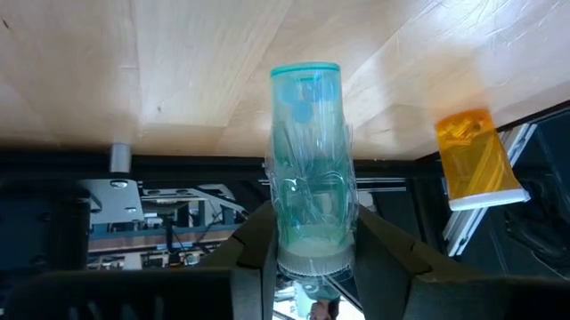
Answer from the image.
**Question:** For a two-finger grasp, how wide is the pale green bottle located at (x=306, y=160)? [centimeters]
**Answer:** about 2.6 centimeters

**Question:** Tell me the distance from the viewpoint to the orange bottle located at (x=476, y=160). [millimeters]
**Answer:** about 199 millimeters

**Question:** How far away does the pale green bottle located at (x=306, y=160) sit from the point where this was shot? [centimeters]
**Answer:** about 8.6 centimeters

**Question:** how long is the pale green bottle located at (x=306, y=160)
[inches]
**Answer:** about 2.5 inches

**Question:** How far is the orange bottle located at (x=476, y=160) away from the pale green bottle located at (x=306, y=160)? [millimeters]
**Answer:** about 169 millimeters

